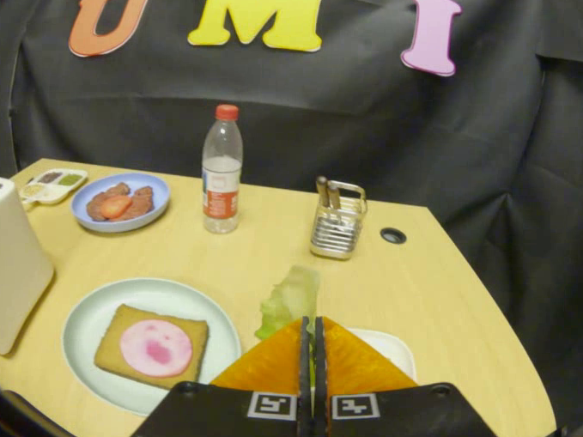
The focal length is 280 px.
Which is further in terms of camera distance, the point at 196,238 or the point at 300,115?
the point at 300,115

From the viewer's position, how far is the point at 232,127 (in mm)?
398

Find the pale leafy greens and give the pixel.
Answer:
(289,302)

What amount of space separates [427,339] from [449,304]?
0.10 metres

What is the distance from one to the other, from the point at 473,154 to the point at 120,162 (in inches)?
43.26

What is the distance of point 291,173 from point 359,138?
0.738 ft

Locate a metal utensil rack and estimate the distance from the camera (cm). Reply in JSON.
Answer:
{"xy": [337, 222], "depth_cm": 44.5}

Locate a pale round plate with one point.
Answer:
(87,319)

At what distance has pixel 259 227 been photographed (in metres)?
0.53

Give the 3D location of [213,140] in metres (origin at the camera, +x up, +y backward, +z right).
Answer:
(0.136, -0.401, -0.124)

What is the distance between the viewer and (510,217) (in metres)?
0.67

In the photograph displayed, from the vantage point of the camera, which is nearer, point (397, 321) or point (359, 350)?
point (359, 350)

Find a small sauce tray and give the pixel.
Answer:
(52, 186)

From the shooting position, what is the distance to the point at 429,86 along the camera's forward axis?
612mm

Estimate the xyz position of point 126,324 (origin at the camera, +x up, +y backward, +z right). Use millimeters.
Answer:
(-138, -243, -187)

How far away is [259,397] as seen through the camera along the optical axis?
6.7 cm

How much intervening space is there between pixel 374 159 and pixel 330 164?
0.13 m

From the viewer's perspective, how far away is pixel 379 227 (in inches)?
22.64

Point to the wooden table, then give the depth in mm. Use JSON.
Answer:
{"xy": [455, 316], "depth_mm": 343}

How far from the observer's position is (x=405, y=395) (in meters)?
0.06

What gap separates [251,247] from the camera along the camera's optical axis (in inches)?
18.42

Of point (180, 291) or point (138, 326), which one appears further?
point (180, 291)

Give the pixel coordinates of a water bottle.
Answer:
[221,170]
